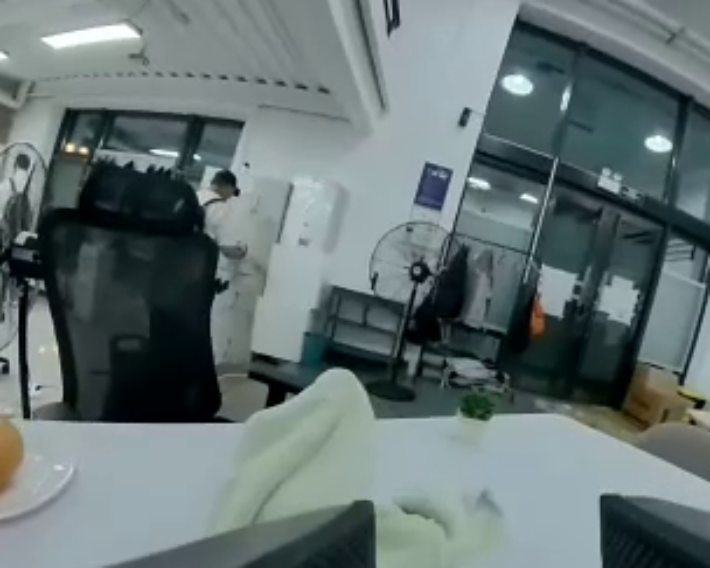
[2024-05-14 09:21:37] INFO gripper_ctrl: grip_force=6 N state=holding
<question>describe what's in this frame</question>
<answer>A tilted view over a white table with a crumpled pale cloth and a small potted plant, with an office chair, a person, a standing fan and glass doors behind it.</answer>
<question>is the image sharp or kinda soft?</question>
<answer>Soft and a bit blurry</answer>
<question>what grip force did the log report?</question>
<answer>6 N</answer>
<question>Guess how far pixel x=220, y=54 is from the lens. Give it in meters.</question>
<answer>3.30 metres</answer>
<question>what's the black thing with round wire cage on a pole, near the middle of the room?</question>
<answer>It's a standing fan.</answer>
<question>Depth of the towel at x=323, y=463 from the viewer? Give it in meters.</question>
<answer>0.22 metres</answer>
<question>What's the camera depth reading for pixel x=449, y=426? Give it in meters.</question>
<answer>0.57 metres</answer>
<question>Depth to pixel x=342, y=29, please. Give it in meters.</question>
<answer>2.12 metres</answer>
